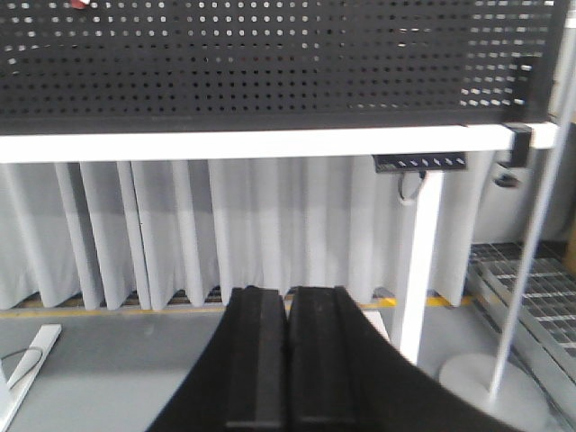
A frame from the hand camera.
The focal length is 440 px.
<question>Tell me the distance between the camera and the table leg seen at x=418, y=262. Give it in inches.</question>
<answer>40.3</answer>
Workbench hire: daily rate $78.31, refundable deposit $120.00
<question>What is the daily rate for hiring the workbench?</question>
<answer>$78.31</answer>
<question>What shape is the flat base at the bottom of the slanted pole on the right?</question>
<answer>The base is round, like a disc.</answer>
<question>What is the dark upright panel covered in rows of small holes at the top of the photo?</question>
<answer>A pegboard</answer>
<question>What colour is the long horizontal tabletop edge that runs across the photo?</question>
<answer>White</answer>
